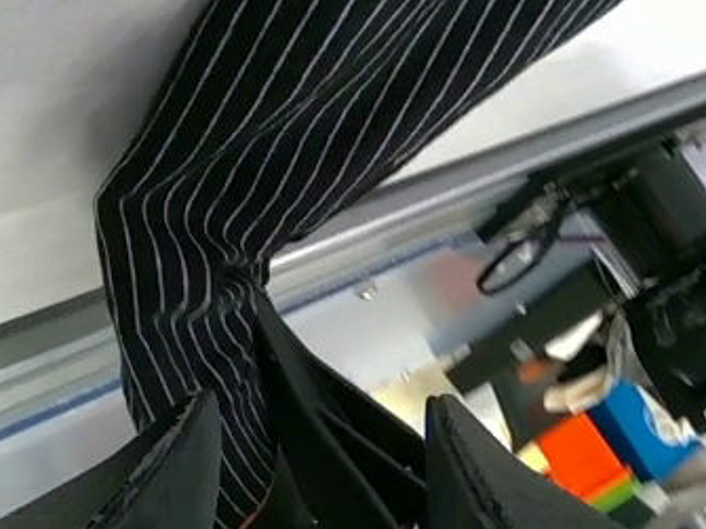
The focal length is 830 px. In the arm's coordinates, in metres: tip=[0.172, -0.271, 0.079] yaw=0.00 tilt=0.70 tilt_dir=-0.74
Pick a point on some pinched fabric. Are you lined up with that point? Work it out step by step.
Pinched fabric: at (190, 323)
Spot straight below the gripper: (160, 131)
Offset right in the picture ≈ -0.016 m, ignoring height (the point only appears right of the landing spot because of the viewpoint)
Offset up in the picture ≈ -0.035 m
Picture right, in the arm's axes = (cos(yaw), sin(yaw)) = (cos(0.00), sin(0.00)) = (1.000, 0.000)
Picture up, in the arm's axes = (-sin(yaw), cos(yaw)) = (0.000, 1.000)
Move = offset right * picture right + offset up * picture up = -0.016 * (1.000, 0.000) + (-0.035) * (0.000, 1.000) = (-0.016, -0.035) m
Target = tip + move = (0.172, -0.271) + (-0.016, -0.035) = (0.156, -0.306) m
Distance to move = sqrt((-0.016)^2 + (-0.035)^2) = 0.038 m
Lined up (within 0.02 m)? 0.038 >= 0.02, so no
